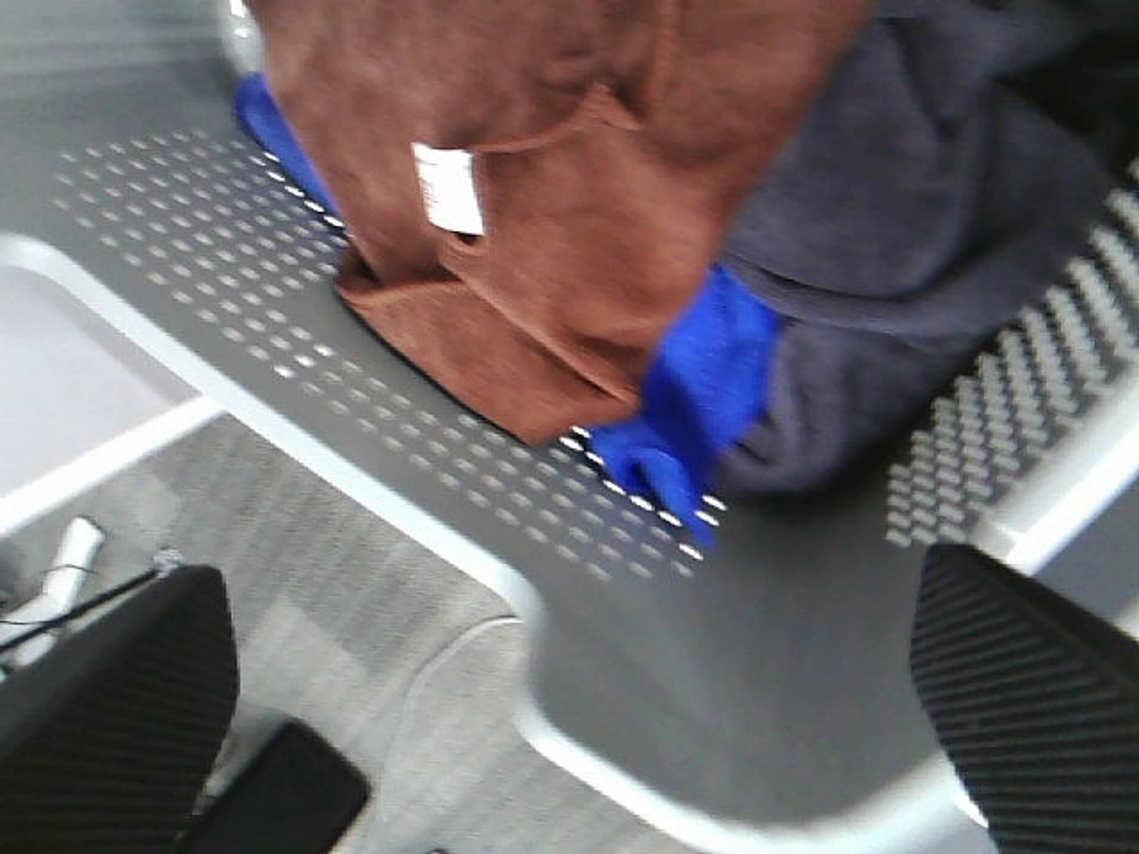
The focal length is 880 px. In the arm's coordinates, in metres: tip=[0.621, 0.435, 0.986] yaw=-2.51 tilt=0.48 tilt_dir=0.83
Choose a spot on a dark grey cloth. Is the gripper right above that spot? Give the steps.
Dark grey cloth: at (908, 230)
Where the gripper would land: (825, 270)
Offset right in the image: about 0.021 m
Offset up in the image: about 0.017 m
Image right, in the arm's axes = (cos(yaw), sin(yaw)) = (cos(-2.51), sin(-2.51)) = (-0.807, -0.590)
Image up, in the arm's axes = (-sin(yaw), cos(yaw)) = (0.590, -0.807)
Move = offset right * image right + offset up * image up = 0.021 * (-0.807, -0.590) + 0.017 * (0.590, -0.807) = (-0.007, -0.026) m
Target = tip + move = (0.621, 0.435) + (-0.007, -0.026) = (0.614, 0.409) m
Length of the move = sqrt((-0.007)^2 + (-0.026)^2) = 0.027 m
Lined up (within 0.02 m)? 0.027 >= 0.02, so no
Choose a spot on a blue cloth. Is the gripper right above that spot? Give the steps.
Blue cloth: at (703, 390)
Where the gripper would land: (825, 270)
Offset right in the image: about -0.033 m
Offset up in the image: about -0.048 m
Image right, in the arm's axes = (cos(yaw), sin(yaw)) = (cos(-2.51), sin(-2.51)) = (-0.807, -0.590)
Image up, in the arm's axes = (-sin(yaw), cos(yaw)) = (0.590, -0.807)
Move = offset right * image right + offset up * image up = -0.033 * (-0.807, -0.590) + (-0.048) * (0.590, -0.807) = (-0.002, 0.058) m
Target = tip + move = (0.621, 0.435) + (-0.002, 0.058) = (0.619, 0.493) m
Length of the move = sqrt((-0.002)^2 + 0.058^2) = 0.058 m
Lined up (within 0.02 m)? 0.058 >= 0.02, so no
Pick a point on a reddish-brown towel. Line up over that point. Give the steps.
Reddish-brown towel: at (533, 180)
Where the gripper would land: (825, 270)
Offset right in the image: about -0.094 m
Offset up in the image: about 0.018 m
Image right, in the arm's axes = (cos(yaw), sin(yaw)) = (cos(-2.51), sin(-2.51)) = (-0.807, -0.590)
Image up, in the arm's axes = (-sin(yaw), cos(yaw)) = (0.590, -0.807)
Move = offset right * image right + offset up * image up = -0.094 * (-0.807, -0.590) + 0.018 * (0.590, -0.807) = (0.086, 0.041) m
Target = tip + move = (0.621, 0.435) + (0.086, 0.041) = (0.707, 0.476) m
Length of the move = sqrt(0.086^2 + 0.041^2) = 0.095 m
Lined up already (within 0.02 m)? 0.095 >= 0.02, so no
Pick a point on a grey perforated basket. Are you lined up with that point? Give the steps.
Grey perforated basket: at (212, 230)
Where the gripper would land: (825, 270)
Offset right in the image: about -0.208 m
Offset up in the image: about -0.010 m, after correcting for the viewing angle (in raw pixels, the point is above the landing spot)
Image right, in the arm's axes = (cos(yaw), sin(yaw)) = (cos(-2.51), sin(-2.51)) = (-0.807, -0.590)
Image up, in the arm's axes = (-sin(yaw), cos(yaw)) = (0.590, -0.807)
Move = offset right * image right + offset up * image up = -0.208 * (-0.807, -0.590) + (-0.010) * (0.590, -0.807) = (0.162, 0.131) m
Target = tip + move = (0.621, 0.435) + (0.162, 0.131) = (0.783, 0.566) m
Length of the move = sqrt(0.162^2 + 0.131^2) = 0.208 m
Lined up (within 0.02 m)? 0.208 >= 0.02, so no
